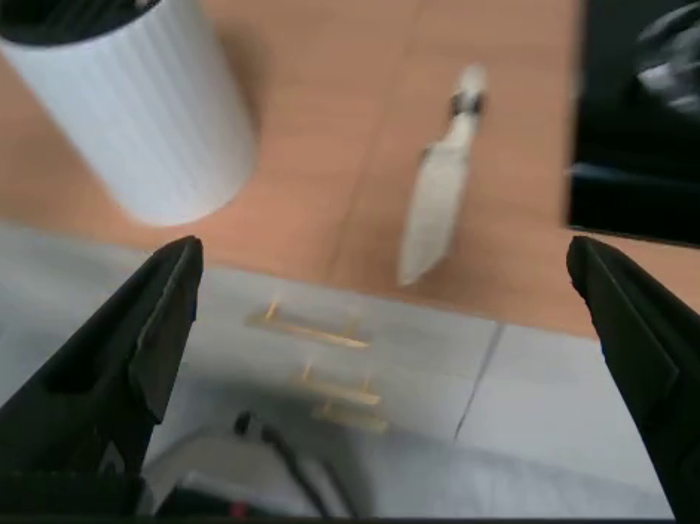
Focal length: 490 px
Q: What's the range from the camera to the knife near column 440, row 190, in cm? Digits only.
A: 46.0
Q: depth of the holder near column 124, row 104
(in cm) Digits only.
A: 34.4
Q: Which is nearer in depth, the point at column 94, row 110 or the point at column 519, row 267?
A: point at column 94, row 110
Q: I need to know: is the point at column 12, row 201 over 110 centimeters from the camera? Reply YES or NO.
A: NO.
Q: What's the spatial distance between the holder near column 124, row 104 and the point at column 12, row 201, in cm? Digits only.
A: 29.2
